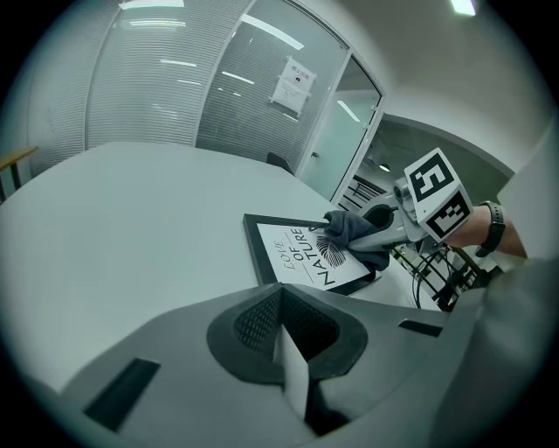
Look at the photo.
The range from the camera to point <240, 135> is 41.3 inches.
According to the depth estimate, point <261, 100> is 36.3 inches from the camera.
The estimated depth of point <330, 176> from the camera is 89.1 inches.
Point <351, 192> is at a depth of 91.2 inches.
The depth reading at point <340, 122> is 76.6 inches.
